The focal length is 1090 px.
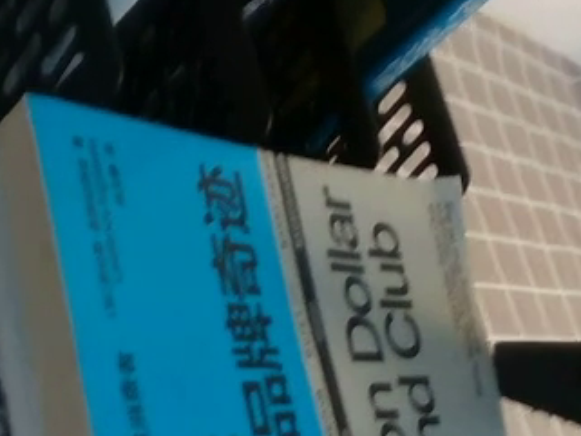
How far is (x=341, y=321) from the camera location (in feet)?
1.37

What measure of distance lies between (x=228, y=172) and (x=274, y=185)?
0.99 inches

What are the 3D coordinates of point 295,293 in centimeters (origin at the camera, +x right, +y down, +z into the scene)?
(0.2, 2.8, 40.4)

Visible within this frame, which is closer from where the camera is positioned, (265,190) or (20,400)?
(20,400)

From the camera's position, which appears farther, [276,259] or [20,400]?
[276,259]

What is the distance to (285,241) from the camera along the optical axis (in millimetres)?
414

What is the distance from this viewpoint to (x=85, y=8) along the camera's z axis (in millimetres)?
394

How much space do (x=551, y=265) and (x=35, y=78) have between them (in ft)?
1.77

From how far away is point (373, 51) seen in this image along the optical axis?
1.700 feet

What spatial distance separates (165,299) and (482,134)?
54.9cm

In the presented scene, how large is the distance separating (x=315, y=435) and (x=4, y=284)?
11.8cm

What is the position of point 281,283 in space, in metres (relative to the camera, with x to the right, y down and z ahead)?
(-0.003, 0.024, 0.400)

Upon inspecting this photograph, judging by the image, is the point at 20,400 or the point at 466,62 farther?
the point at 466,62

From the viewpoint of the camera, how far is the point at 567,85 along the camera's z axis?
1043 millimetres

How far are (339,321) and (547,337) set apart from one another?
1.343 ft

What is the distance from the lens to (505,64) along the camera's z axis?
0.95 m

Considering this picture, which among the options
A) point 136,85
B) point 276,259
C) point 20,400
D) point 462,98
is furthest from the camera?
point 462,98

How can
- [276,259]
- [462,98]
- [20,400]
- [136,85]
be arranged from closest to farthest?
[20,400] → [276,259] → [136,85] → [462,98]

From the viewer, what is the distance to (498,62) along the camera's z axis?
0.94 meters

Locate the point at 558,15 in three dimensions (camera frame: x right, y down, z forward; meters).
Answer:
(0.217, -0.164, 0.922)

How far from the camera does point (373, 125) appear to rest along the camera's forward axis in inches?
20.64

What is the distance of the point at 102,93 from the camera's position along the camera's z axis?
38.4 cm

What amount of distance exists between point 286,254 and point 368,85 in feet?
0.47
